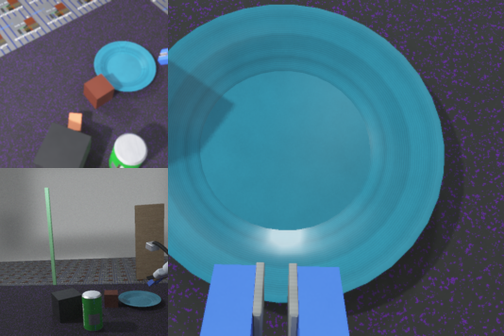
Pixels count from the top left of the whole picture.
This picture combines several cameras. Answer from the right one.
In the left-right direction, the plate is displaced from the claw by 0.003 m right.
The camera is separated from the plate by 0.256 m.
